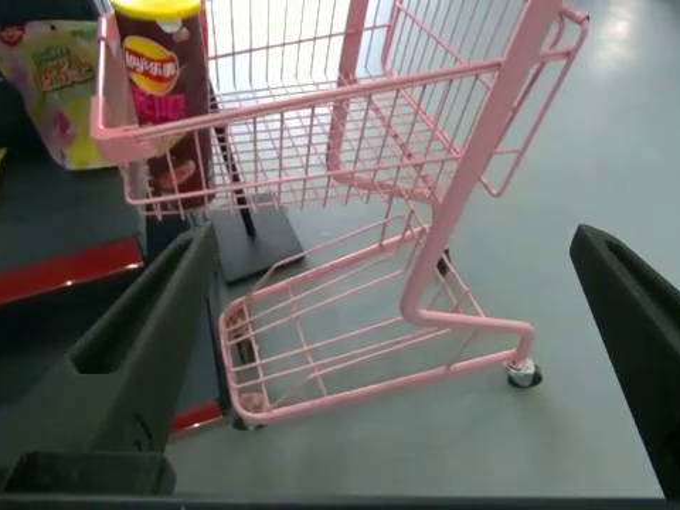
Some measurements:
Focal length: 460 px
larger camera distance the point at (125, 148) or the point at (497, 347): point at (497, 347)
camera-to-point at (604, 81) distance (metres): 1.85
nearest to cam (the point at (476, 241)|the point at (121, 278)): point at (121, 278)
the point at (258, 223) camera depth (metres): 1.33
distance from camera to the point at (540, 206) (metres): 1.41
